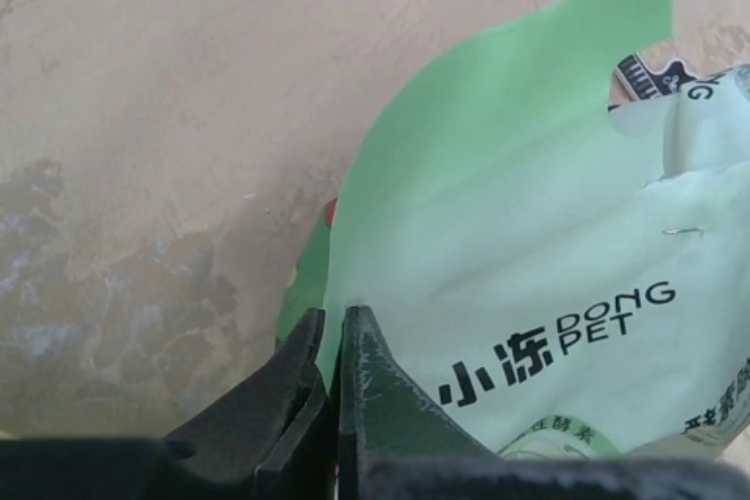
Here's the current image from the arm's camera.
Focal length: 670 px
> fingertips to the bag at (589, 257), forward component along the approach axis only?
0.8 inches
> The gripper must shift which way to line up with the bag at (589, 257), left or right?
right
